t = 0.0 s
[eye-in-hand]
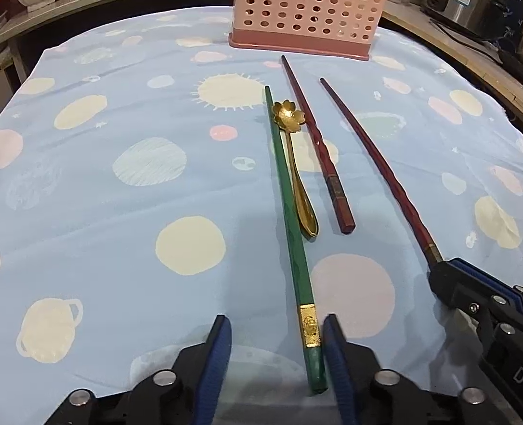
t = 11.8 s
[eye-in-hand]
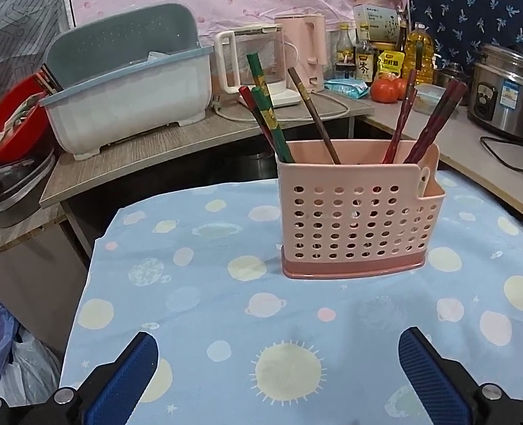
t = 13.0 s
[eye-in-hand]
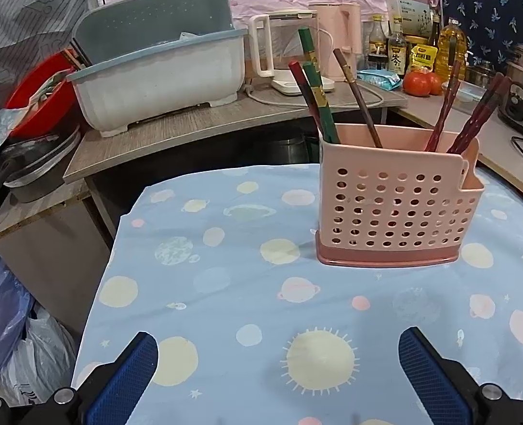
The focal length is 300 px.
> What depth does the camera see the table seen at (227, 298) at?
303 mm
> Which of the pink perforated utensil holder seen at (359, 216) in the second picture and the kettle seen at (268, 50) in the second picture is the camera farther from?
The kettle
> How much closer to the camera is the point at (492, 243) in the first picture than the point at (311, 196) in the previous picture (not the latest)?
114 mm
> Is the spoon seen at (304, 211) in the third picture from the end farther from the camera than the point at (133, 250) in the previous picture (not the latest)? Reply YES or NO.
NO
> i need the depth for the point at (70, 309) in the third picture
737 mm
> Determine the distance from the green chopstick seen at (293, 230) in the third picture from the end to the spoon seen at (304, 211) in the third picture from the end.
17 mm
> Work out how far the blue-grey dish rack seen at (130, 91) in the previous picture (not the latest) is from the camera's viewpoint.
551 mm
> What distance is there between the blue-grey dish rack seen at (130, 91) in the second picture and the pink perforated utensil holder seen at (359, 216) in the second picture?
529 mm
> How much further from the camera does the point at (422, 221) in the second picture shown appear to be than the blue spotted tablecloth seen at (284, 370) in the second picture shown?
51 mm
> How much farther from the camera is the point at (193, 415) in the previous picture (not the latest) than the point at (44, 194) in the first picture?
54 mm
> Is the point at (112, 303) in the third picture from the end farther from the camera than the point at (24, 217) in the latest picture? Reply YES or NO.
NO
